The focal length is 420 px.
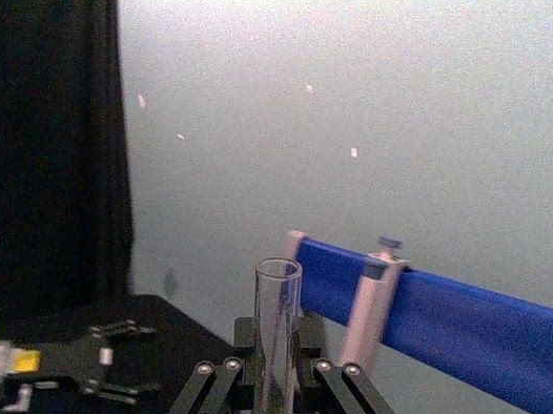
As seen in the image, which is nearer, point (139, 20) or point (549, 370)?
point (549, 370)

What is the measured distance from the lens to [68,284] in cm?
100.2

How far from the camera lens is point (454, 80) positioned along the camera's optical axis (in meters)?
0.42

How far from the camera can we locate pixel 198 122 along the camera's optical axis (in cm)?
78.0

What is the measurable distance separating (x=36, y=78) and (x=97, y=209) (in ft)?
1.08

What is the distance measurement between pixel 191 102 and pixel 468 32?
52.2 centimetres

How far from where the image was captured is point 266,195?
2.142 feet

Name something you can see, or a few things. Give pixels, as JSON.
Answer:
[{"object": "clear tube", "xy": [278, 335]}]

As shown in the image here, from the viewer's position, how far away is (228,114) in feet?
2.32

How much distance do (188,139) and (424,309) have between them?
1.959 ft

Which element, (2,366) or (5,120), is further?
(5,120)

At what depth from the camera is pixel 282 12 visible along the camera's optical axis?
586 millimetres

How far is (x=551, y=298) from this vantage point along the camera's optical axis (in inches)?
14.75

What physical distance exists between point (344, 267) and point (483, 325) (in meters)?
0.13

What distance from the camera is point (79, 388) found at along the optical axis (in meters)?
0.41

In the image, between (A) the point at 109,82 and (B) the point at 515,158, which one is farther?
(A) the point at 109,82

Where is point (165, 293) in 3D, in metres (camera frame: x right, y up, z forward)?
(-0.257, -0.201, 0.951)

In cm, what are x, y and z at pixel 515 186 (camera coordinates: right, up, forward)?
(21.8, 1.9, 38.7)
